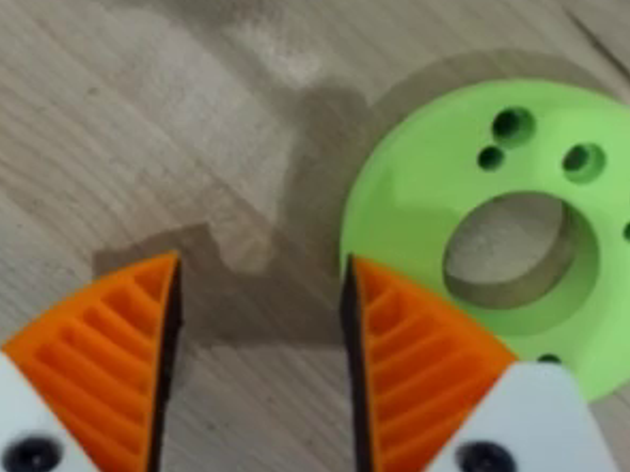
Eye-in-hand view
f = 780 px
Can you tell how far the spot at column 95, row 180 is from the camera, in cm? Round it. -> 22
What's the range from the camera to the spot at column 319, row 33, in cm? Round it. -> 21
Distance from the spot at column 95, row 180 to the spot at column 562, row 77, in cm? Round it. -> 13
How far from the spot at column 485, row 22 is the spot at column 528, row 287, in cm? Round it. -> 7
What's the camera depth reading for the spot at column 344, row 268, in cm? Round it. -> 21
